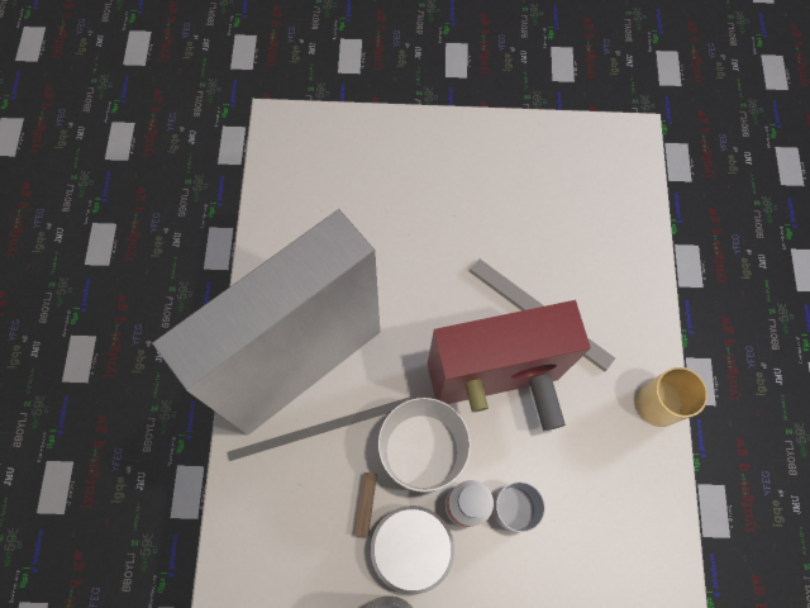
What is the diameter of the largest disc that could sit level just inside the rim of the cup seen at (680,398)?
5 centimetres.
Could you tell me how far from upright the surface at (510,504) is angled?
90°.
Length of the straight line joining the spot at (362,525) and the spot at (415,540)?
6 centimetres.
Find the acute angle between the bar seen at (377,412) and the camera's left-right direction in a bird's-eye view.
17°.
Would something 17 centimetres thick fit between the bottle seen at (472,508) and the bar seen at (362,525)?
No.
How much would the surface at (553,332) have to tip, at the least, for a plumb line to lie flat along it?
90°.
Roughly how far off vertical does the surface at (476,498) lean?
90°.
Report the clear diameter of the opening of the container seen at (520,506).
5 centimetres.
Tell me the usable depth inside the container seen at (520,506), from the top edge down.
4 centimetres.
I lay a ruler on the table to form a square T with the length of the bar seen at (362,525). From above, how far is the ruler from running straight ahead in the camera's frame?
83°.
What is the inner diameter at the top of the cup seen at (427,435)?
9 centimetres.
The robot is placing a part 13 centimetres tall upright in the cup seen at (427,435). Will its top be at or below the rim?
No.
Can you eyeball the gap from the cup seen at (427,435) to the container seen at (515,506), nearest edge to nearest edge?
4 centimetres.
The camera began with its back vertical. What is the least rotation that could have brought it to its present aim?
71°.
